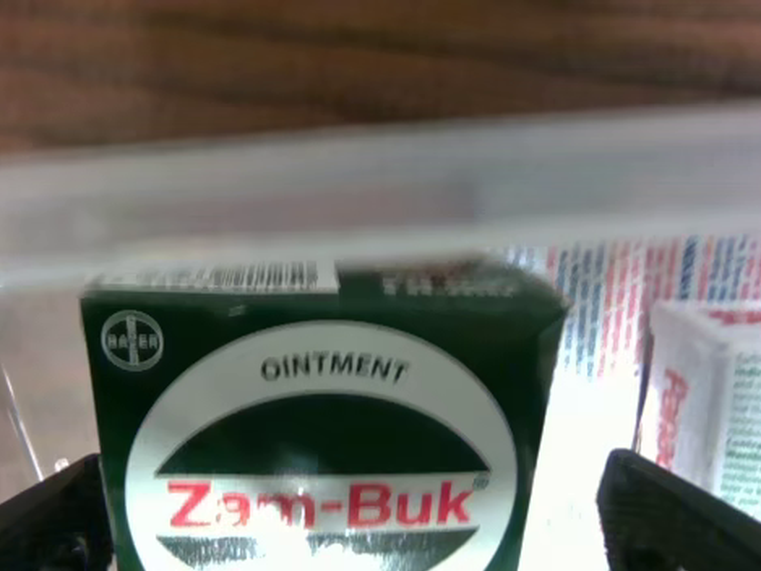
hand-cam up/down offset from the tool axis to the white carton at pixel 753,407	up 18 millimeters
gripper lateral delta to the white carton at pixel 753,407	right 67 millimeters
